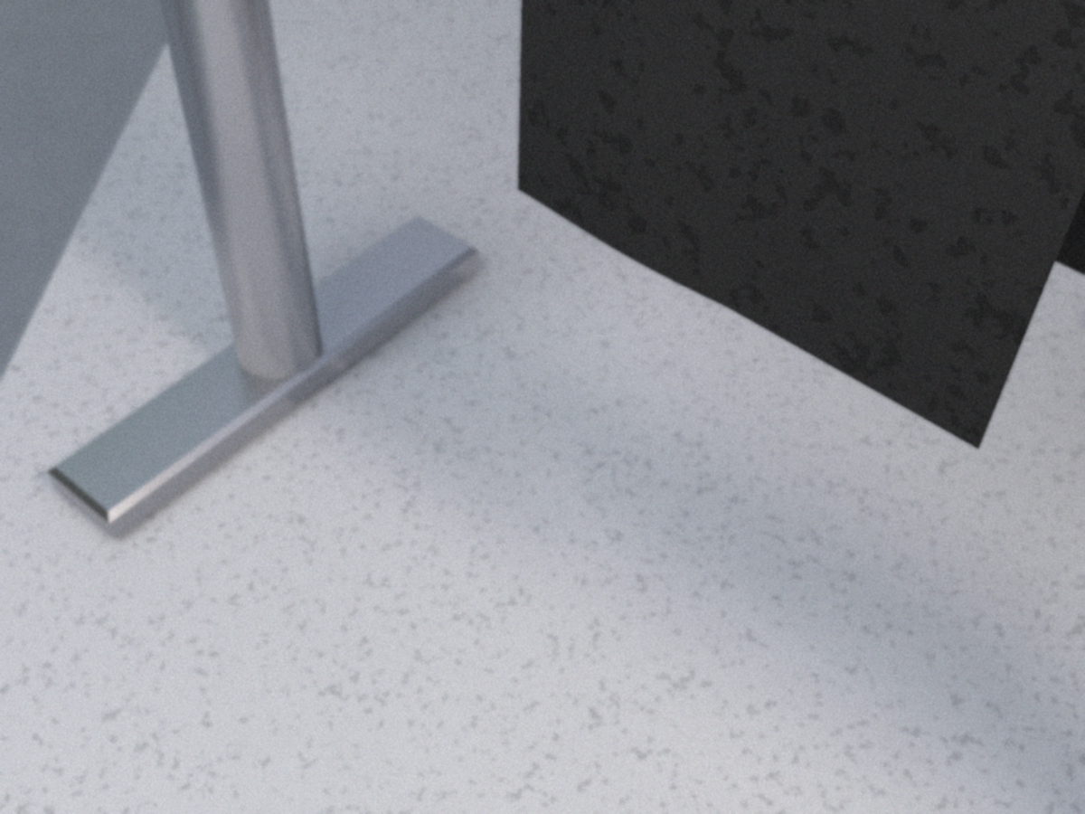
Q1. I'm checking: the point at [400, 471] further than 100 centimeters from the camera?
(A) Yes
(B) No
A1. B

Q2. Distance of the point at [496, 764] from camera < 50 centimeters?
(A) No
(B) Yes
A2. B

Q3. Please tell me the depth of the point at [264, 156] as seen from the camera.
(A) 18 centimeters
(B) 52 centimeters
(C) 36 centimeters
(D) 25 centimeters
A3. C

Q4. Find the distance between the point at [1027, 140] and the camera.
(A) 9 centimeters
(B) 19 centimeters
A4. B

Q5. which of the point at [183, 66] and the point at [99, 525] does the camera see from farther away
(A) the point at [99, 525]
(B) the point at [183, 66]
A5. A

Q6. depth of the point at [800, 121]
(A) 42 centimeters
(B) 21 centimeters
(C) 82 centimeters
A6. B

